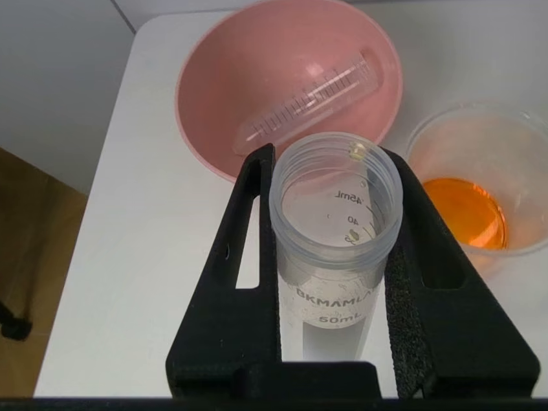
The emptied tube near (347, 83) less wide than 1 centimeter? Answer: No.
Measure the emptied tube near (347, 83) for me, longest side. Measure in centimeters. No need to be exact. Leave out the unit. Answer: 12
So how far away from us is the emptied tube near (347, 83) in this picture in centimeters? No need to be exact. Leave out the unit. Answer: 31
